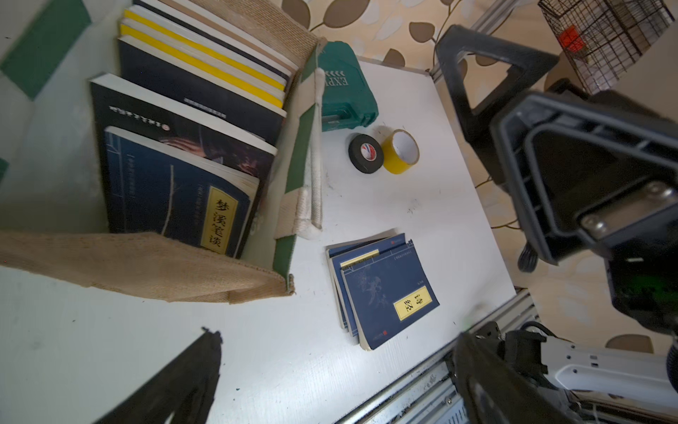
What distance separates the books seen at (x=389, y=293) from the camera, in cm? Approximately 43.7 centimetres.
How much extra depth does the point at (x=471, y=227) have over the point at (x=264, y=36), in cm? 40.2 centimetres, approximately.
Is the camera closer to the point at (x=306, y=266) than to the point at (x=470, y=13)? yes
